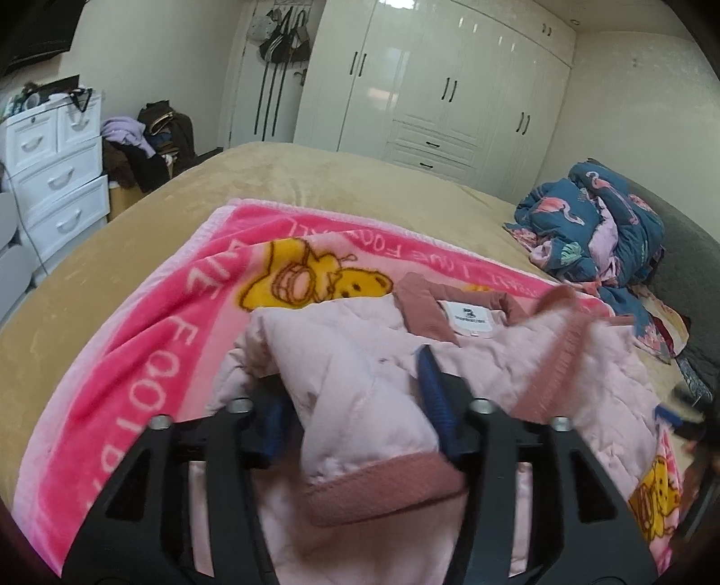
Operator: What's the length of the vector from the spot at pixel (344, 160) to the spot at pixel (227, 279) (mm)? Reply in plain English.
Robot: The Euclidean distance from the spot at pixel (344, 160) to the spot at pixel (227, 279) measures 1054 mm.
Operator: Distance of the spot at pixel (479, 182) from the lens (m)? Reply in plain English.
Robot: In camera coordinates, the spot at pixel (479, 182) has a depth of 2.378 m.
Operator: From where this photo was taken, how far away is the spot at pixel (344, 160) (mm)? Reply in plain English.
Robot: Measured from the camera, the spot at pixel (344, 160) is 1210 mm away.
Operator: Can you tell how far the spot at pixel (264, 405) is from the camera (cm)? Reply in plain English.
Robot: Relative to the camera, the spot at pixel (264, 405) sits at a depth of 8.5 cm.
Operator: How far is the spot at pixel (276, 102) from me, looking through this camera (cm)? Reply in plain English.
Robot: In camera coordinates, the spot at pixel (276, 102) has a depth of 237.7 cm.
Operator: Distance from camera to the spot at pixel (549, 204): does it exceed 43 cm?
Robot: yes
